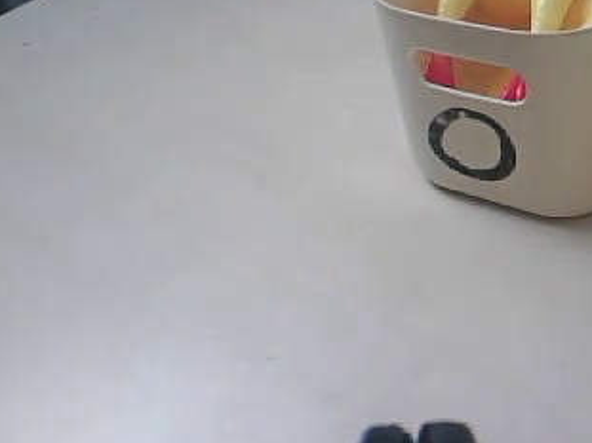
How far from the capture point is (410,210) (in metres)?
0.629

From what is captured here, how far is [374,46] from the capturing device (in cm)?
80.8

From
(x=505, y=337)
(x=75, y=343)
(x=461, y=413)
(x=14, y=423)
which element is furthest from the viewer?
(x=75, y=343)

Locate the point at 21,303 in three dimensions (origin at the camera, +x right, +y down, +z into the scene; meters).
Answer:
(-0.178, 0.054, 0.649)

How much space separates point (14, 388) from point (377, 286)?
0.738ft

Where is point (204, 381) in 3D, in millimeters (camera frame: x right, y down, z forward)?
(-52, 93, 553)

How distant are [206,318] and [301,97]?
24.5 centimetres

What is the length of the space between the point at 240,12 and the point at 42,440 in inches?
19.29

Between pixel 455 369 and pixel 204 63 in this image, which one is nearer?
pixel 455 369

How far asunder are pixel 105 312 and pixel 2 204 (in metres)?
0.172

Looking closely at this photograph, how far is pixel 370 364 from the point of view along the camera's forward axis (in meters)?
0.533

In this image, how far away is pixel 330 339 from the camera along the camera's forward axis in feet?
1.823

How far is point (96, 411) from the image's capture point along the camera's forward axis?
1.828 ft

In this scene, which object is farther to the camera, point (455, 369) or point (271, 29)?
point (271, 29)

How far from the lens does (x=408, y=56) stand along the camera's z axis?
548mm

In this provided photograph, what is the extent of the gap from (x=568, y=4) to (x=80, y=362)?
0.377m

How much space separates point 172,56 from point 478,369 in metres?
0.477

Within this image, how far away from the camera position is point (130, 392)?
56.1cm

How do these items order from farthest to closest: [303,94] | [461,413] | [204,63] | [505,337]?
[204,63]
[303,94]
[505,337]
[461,413]

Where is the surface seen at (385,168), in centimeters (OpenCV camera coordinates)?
(6.4, -3.8, 67.1)

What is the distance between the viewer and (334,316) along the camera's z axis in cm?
56.8

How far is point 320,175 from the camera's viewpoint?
2.240 feet

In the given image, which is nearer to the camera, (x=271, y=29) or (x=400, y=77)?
(x=400, y=77)
